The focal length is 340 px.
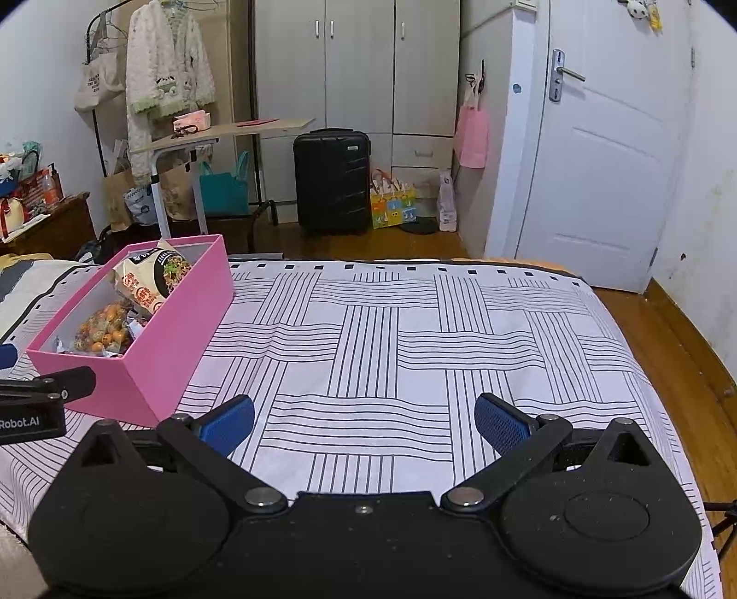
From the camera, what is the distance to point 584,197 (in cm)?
117.6

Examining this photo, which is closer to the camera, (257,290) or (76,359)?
(76,359)

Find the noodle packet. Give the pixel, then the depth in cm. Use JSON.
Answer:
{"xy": [152, 281], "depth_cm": 40.5}

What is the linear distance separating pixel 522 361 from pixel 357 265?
1.122 ft

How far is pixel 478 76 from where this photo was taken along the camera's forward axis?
3.867 feet

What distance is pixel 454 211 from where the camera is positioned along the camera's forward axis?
1.784m

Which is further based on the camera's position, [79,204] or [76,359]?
[79,204]

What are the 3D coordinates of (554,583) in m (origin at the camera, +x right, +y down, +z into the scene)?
(0.028, 0.038, 0.032)

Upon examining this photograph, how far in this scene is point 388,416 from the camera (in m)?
0.358

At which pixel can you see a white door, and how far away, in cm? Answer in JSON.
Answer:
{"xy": [612, 161], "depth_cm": 104.9}

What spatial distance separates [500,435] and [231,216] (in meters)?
1.704

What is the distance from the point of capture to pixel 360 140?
1452 mm

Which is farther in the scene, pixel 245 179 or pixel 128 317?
pixel 245 179

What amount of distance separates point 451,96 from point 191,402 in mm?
1861

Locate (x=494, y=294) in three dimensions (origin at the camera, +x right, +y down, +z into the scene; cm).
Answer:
(21.9, -4.2, 54.1)

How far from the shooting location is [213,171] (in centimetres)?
175.3

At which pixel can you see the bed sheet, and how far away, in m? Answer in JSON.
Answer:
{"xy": [414, 332], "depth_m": 0.470}

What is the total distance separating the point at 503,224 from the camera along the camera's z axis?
1.311 meters

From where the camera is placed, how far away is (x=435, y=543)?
0.147ft

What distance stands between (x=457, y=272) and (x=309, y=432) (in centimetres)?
40.3
